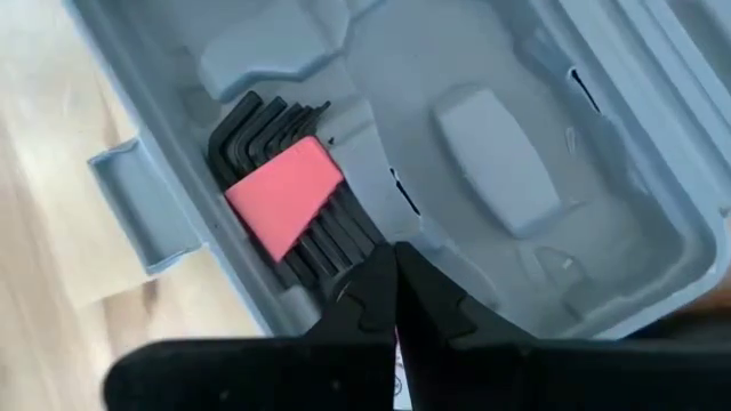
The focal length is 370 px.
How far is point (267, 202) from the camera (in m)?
0.117
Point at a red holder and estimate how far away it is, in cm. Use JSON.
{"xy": [287, 199], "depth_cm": 11.7}
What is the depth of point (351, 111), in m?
0.121
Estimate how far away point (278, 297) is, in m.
0.118
